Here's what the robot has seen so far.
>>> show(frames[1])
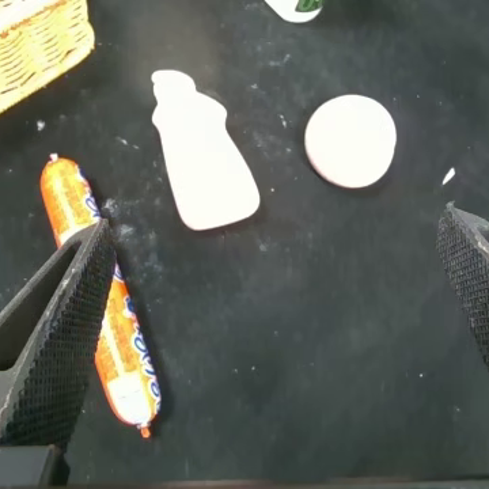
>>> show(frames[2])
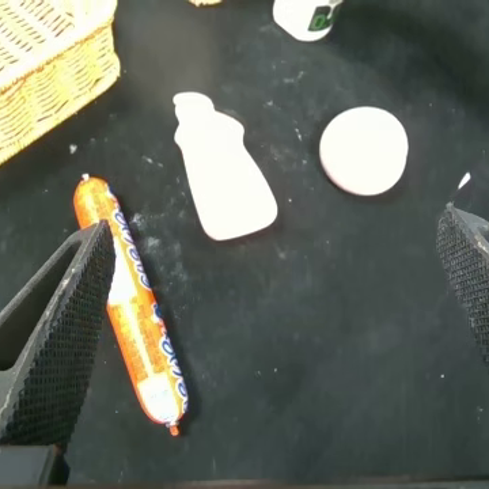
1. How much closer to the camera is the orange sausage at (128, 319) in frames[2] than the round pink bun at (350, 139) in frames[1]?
5.5 cm.
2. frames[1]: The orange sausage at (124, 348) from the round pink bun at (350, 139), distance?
Approx. 21.1 cm.
